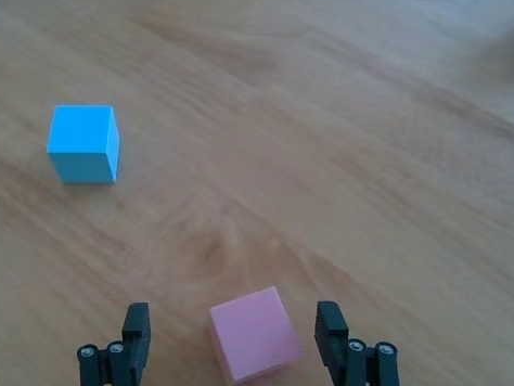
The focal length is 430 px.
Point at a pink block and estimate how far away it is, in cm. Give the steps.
Location: (254, 334)
Endpoints: (241, 297), (266, 370)
Size in the image = sqrt((266 - 241)^2 + (370 - 297)^2) = 77 px
Actual size ≈ 3.0 cm
Distance = focal length * actual size / size in the image = 430 * 3.0 / 77 = 16.8 cm
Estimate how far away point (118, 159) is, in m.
0.245
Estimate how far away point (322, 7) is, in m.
0.314
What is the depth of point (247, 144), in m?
0.253
